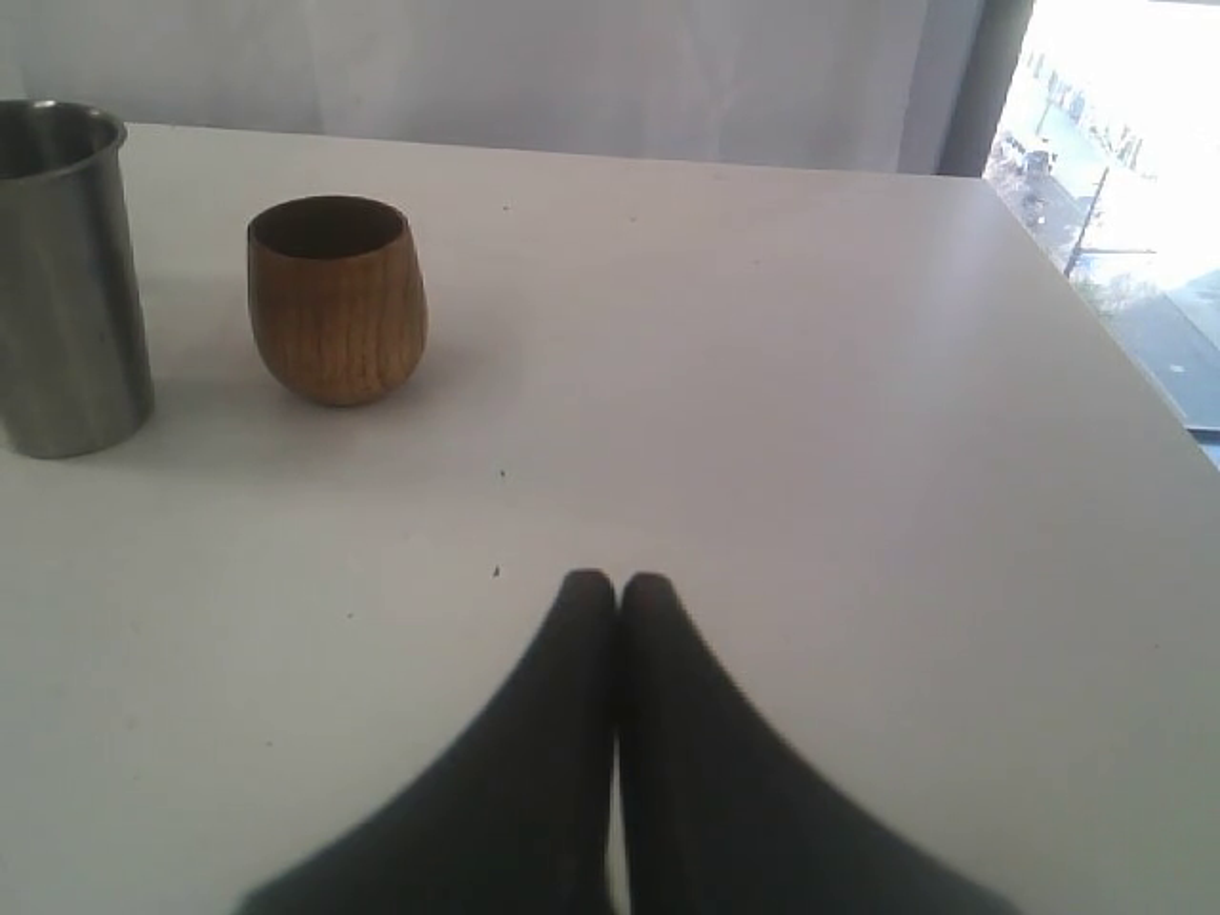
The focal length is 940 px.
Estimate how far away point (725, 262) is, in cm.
61.3
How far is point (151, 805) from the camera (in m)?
0.283
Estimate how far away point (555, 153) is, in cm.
75.7
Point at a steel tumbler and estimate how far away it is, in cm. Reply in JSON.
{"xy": [67, 277], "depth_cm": 36.2}
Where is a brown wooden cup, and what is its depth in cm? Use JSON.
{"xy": [334, 300], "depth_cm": 41.7}
